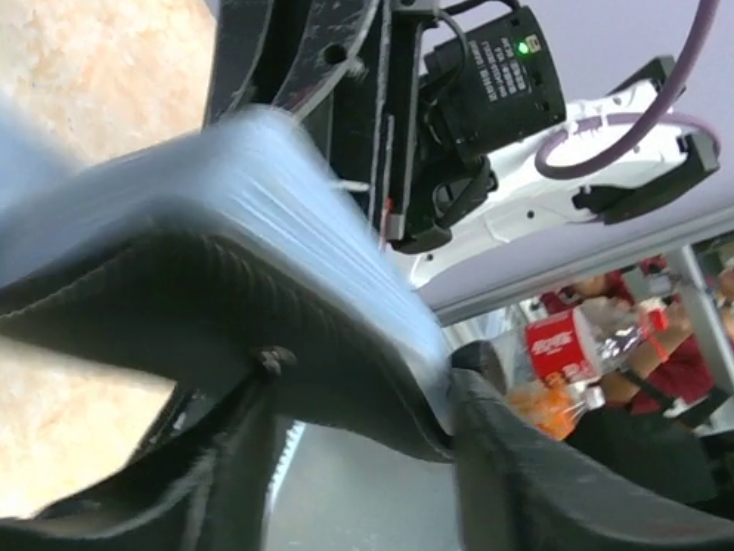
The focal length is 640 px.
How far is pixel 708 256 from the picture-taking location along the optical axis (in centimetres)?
108.3

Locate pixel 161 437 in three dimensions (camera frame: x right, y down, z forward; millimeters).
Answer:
(-167, 132, 510)

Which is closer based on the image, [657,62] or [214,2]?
[657,62]

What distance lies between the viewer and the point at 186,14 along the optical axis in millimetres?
758

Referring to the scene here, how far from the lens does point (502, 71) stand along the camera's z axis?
28.2 cm

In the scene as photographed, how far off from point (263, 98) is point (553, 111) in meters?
0.148

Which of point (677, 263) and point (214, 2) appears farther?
point (677, 263)

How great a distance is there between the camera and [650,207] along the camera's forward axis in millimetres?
508

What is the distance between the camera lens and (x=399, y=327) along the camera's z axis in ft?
0.414

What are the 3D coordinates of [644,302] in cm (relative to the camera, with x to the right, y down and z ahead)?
(49.4, 4.8, 113.5)

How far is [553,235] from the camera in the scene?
0.938m

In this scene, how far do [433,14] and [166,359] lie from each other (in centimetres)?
15.3

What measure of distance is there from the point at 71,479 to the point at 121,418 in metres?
0.064

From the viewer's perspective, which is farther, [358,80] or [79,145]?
[79,145]

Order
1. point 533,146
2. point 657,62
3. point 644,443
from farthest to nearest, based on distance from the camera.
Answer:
point 644,443
point 657,62
point 533,146

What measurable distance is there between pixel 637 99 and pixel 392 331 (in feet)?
1.305

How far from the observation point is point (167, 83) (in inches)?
26.83

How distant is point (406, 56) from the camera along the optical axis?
23.4 centimetres

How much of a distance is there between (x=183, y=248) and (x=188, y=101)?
2.122 feet

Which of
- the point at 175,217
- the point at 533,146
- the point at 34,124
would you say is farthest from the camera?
the point at 34,124

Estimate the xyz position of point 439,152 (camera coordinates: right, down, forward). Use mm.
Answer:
(36, -62, 326)

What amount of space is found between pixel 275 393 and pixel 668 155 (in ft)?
1.336

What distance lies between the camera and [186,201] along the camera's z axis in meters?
0.103
